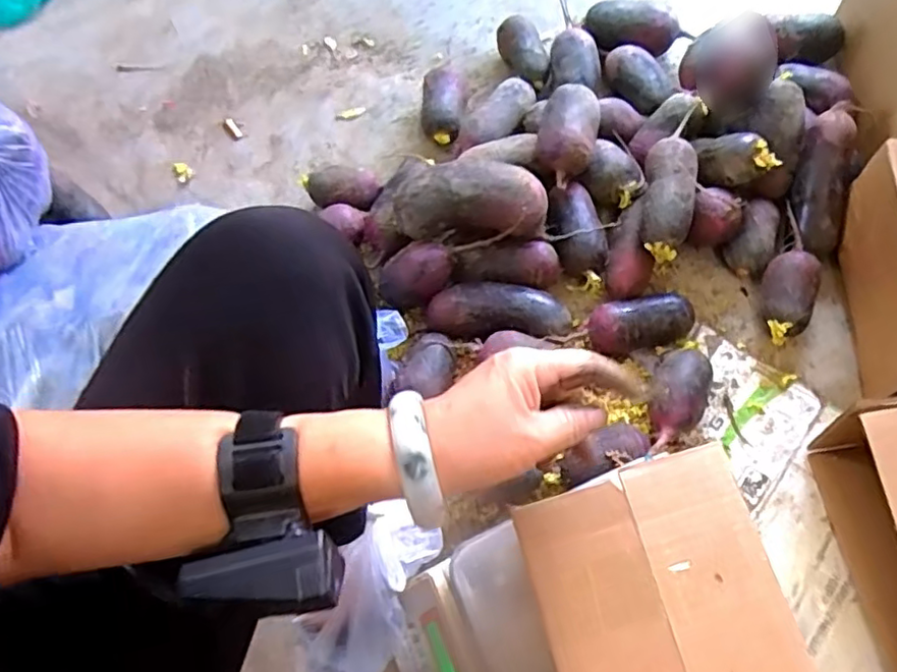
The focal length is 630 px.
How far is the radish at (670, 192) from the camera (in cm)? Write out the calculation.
Endpoints: (674, 137), (665, 244)
Actual size ≈ 12.3 cm
Size in the image = √((674 − 665)² + (244 − 137)²) = 107 px
Distance from the camera = focal length × actual size ÷ size in the image = 630 × 12.3 ÷ 107 = 72.4 cm
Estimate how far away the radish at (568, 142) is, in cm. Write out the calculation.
Endpoints: (579, 83), (558, 187)
Actual size ≈ 12.9 cm
Size in the image = √((579 − 558)² + (187 − 83)²) = 106 px
Distance from the camera = focal length × actual size ÷ size in the image = 630 × 12.9 ÷ 106 = 76.7 cm
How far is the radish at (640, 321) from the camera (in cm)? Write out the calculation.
Endpoints: (586, 334), (695, 317)
Actual size ≈ 12.6 cm
Size in the image = √((695 − 586)² + (334 − 317)²) = 110 px
Distance from the camera = focal length × actual size ÷ size in the image = 630 × 12.6 ÷ 110 = 72.2 cm
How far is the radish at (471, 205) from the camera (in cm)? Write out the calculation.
Endpoints: (393, 203), (548, 200)
Actual size ≈ 17.3 cm
Size in the image = √((548 − 393)² + (203 − 200)²) = 155 px
Distance from the camera = focal length × actual size ÷ size in the image = 630 × 17.3 ÷ 155 = 70.3 cm
